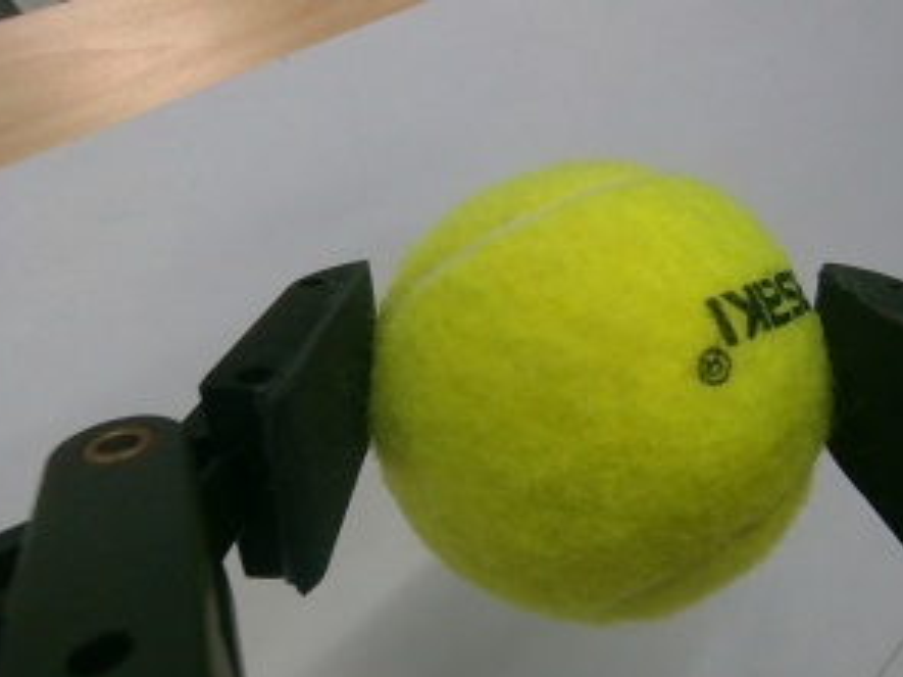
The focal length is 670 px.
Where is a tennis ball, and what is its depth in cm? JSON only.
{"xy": [601, 375], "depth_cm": 8.3}
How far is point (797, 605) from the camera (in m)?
0.190
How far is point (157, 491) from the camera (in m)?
0.066
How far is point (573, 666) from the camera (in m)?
0.173
